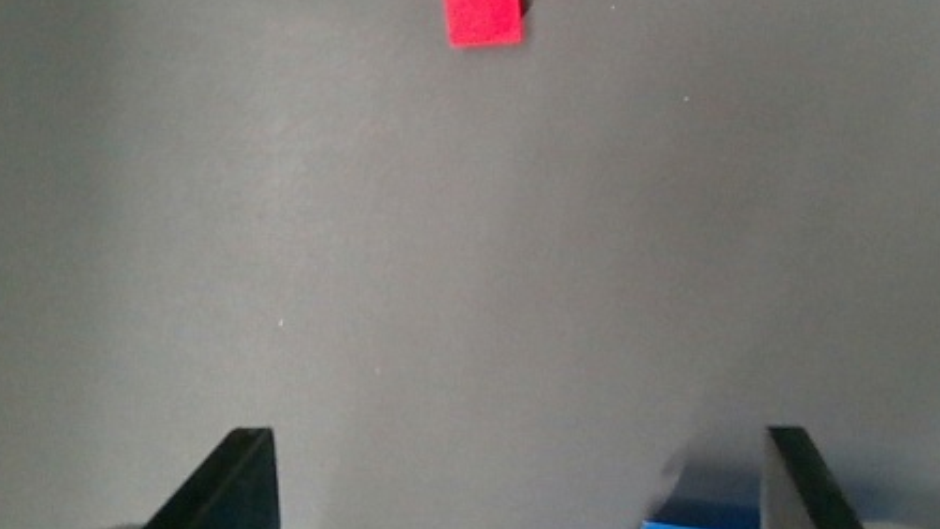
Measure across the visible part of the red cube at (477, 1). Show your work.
Actual size ≈ 3.5 cm
Edges: (446, 3), (519, 0)
Apparent size = √((519 - 446)² + (3 - 0)²) = 73 px
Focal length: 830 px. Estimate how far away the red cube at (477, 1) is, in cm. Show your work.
Depth = focal length · actual size / apparent size = 830 · 3.5 / 73 = 39.8 cm
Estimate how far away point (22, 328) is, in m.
0.524
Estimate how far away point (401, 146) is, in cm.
47.1
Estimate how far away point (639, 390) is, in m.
0.566
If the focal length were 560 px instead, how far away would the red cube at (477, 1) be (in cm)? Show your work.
Depth = focal length · actual size / apparent size = 560 · 3.5 / 73 = 26.8 cm
